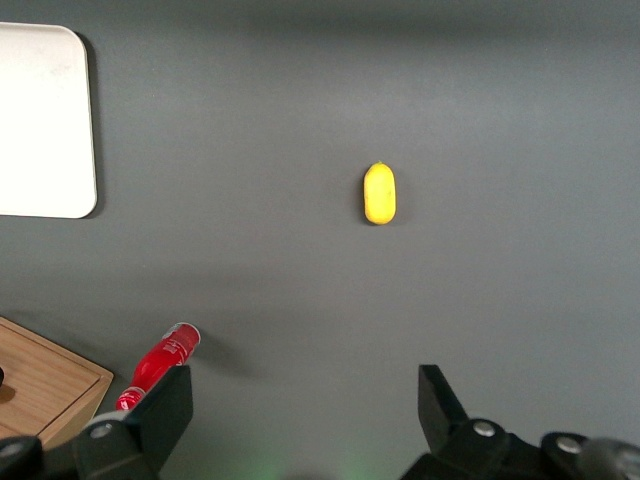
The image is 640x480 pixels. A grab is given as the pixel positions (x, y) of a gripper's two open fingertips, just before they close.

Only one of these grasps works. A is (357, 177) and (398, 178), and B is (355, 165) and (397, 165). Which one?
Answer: A

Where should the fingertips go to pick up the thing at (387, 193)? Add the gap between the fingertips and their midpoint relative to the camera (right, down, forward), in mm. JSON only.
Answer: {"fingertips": [[357, 193], [398, 193]], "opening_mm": 60, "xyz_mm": [77, -69, 562]}

